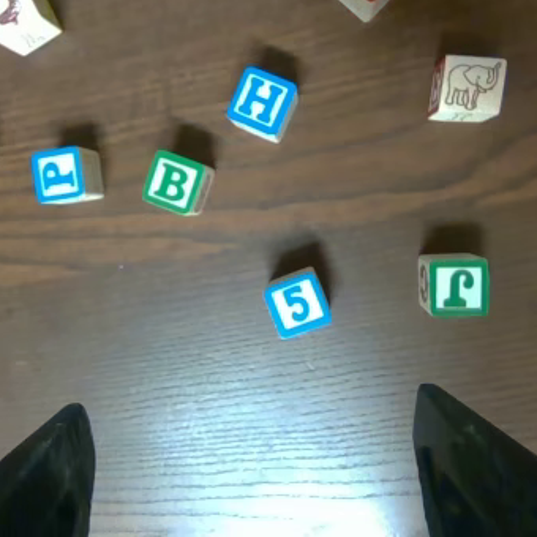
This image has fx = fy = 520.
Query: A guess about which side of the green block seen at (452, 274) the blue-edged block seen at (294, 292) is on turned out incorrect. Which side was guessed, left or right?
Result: right
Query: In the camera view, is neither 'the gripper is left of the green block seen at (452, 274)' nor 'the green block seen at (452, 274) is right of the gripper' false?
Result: yes
